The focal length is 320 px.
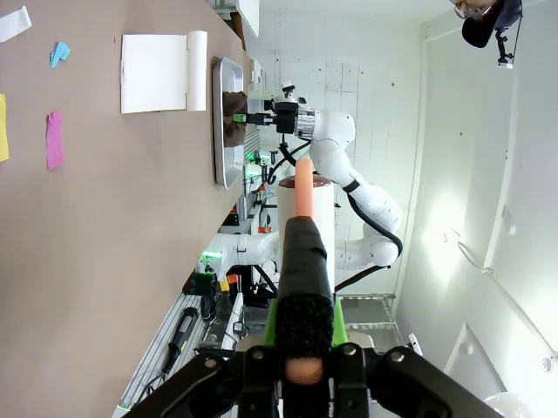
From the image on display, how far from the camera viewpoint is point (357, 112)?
372.3 cm

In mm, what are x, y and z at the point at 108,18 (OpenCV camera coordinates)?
(-196, -224, 276)

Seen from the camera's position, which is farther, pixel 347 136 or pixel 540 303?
pixel 540 303

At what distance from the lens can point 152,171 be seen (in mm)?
446

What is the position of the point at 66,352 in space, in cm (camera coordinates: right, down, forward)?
(-20.7, 13.5, 23.8)

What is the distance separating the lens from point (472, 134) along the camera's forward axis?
244.0 cm

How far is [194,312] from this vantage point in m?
0.994

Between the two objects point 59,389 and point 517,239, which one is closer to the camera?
point 59,389

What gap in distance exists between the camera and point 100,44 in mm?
275

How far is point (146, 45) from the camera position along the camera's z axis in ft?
1.089

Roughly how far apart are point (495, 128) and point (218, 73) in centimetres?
234.6

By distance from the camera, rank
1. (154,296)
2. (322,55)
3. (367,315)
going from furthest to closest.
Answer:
(367,315) → (322,55) → (154,296)

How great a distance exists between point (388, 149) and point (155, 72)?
3.878 meters

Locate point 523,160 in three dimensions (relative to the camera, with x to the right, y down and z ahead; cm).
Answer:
(172.6, -37.7, 174.0)

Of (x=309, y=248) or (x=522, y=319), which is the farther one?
(x=522, y=319)

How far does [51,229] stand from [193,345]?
34.25 inches

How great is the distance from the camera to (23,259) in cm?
19.5

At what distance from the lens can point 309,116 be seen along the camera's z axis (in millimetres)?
859

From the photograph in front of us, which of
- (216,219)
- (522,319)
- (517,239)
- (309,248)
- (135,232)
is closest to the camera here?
(309,248)

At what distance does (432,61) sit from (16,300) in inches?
158.26

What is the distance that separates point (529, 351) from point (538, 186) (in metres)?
1.124

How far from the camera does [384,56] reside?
11.194ft

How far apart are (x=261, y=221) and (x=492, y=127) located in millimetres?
2173
